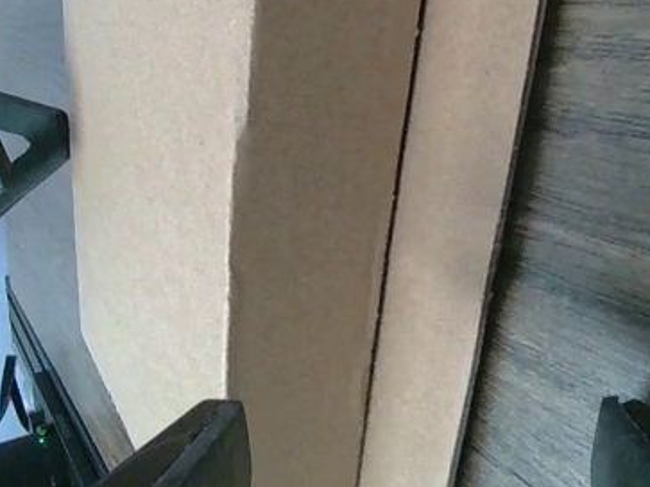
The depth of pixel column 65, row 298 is forty-six centimetres.
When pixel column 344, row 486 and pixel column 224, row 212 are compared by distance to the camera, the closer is pixel column 224, row 212.
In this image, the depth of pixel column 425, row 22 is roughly eleven centimetres.
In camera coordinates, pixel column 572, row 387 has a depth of ten centimetres.
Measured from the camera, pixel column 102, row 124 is nineteen centimetres away.
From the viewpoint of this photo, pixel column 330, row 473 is fifteen centimetres away.
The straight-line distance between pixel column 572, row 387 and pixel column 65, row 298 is forty-one centimetres.
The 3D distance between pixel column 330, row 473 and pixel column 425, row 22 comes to nine centimetres.
